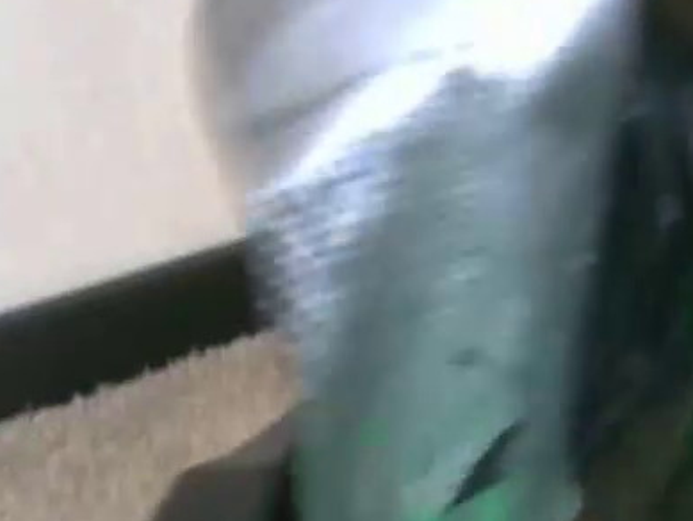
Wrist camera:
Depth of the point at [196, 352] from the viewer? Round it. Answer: about 59 centimetres
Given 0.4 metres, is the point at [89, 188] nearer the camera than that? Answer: no
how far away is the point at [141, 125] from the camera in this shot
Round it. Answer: about 53 centimetres
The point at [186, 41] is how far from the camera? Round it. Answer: about 52 centimetres
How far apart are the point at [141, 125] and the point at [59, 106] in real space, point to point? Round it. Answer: about 4 centimetres
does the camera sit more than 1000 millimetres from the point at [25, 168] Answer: no
